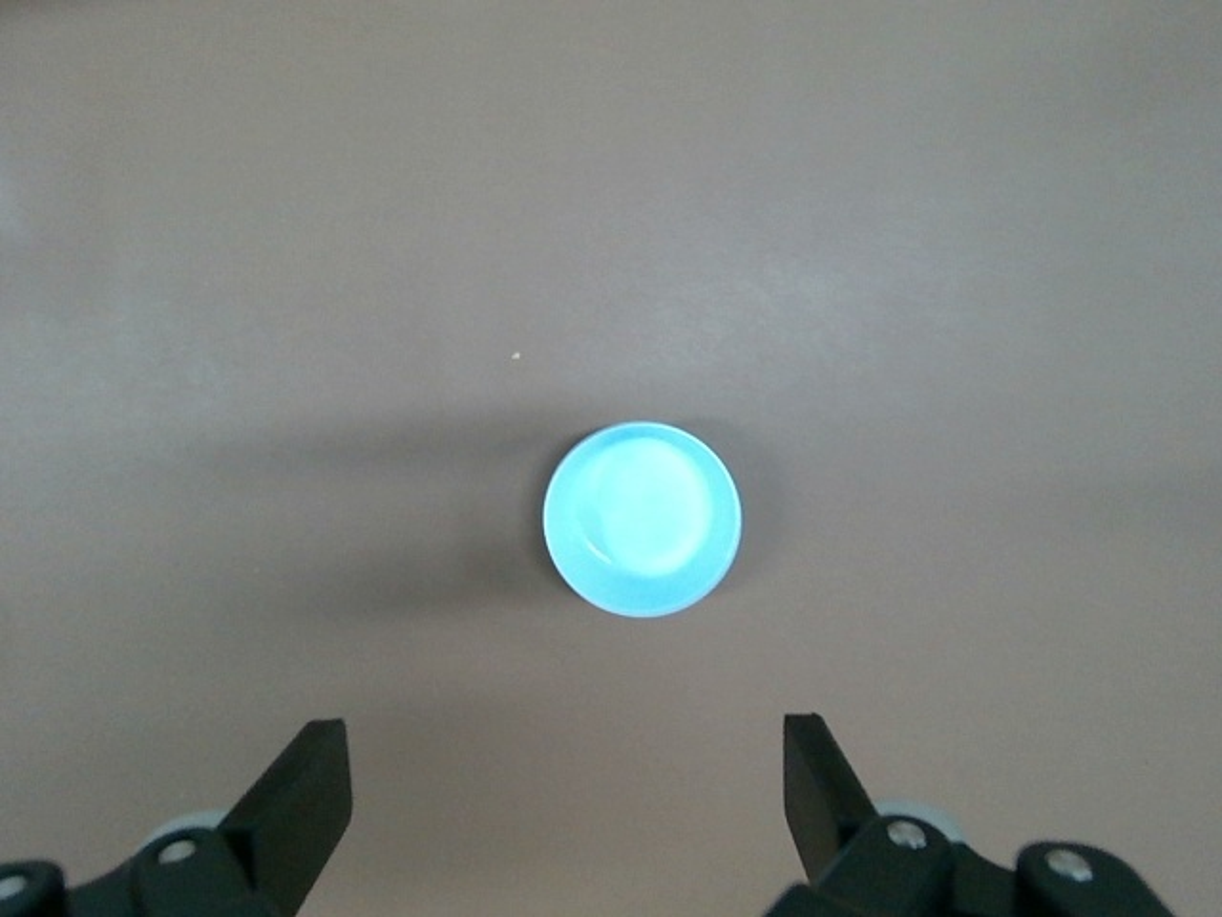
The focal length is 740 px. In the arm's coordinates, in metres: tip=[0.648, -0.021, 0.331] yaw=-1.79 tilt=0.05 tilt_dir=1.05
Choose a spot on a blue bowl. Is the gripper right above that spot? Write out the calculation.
Blue bowl: at (642, 511)
Where the gripper would land: (617, 502)
Error right in the image ≈ 0.016 m
Error up in the image ≈ -0.007 m
Image right, in the arm's axes = (cos(yaw), sin(yaw)) = (cos(-1.79), sin(-1.79)) = (-0.217, -0.976)
Image up, in the arm's axes = (-sin(yaw), cos(yaw)) = (0.976, -0.217)
Move = error right × image right + error up × image up = 0.016 × (-0.217, -0.976) + (-0.007) × (0.976, -0.217) = (-0.010, -0.014) m
Target = tip + move = (0.648, -0.021) + (-0.010, -0.014) = (0.638, -0.035) m
Length of the move = √((-0.010)² + (-0.014)²) = 0.017 m
Lined up (within 0.02 m)? 0.017 < 0.02, so yes
